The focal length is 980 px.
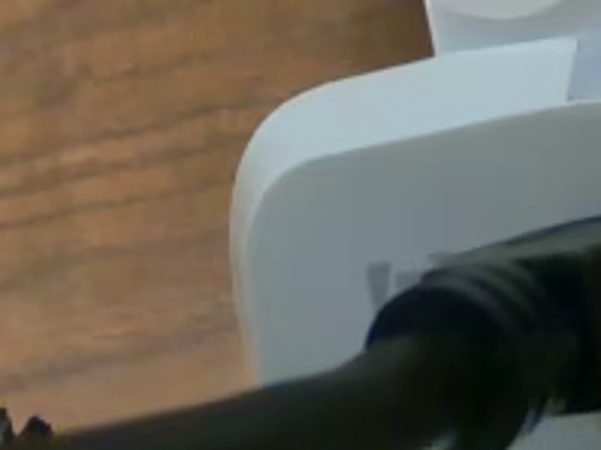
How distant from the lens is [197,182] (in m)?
0.168

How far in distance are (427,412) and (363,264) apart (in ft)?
0.154

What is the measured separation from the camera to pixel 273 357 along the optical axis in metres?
0.093

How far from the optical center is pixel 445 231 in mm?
83

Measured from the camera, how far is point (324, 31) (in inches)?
5.98

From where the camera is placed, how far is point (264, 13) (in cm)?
15.7

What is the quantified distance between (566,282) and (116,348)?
0.143 metres

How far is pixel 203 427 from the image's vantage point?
0.117ft

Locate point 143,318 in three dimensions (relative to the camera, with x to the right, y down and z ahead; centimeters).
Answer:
(-2.6, 1.5, 17.7)

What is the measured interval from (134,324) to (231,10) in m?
0.057

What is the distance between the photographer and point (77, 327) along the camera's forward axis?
0.185m

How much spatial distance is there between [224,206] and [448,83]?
0.083m

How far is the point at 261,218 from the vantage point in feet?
0.309

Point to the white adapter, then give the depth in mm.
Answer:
[418,182], 84 mm

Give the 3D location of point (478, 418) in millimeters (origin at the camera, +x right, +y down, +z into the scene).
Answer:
(8, 8, 42)
